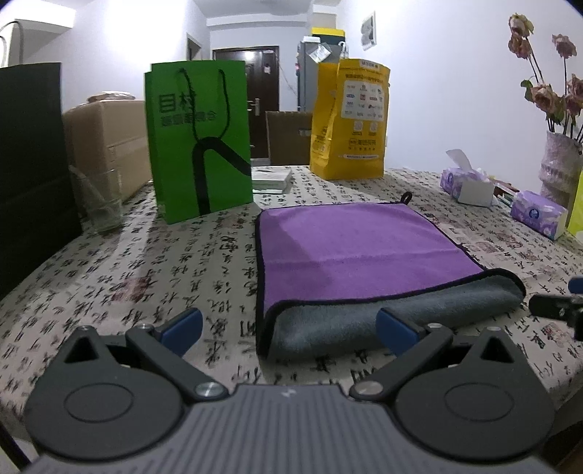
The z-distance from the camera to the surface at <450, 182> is 57.2 centimetres.
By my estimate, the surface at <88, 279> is 27.6 centimetres from the camera.
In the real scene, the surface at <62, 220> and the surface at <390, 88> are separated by 210.2 centimetres, point to point.
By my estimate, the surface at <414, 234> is 37.8 centimetres from the camera.
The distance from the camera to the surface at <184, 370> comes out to 6.5 centimetres.
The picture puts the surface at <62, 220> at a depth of 34.0 centimetres.
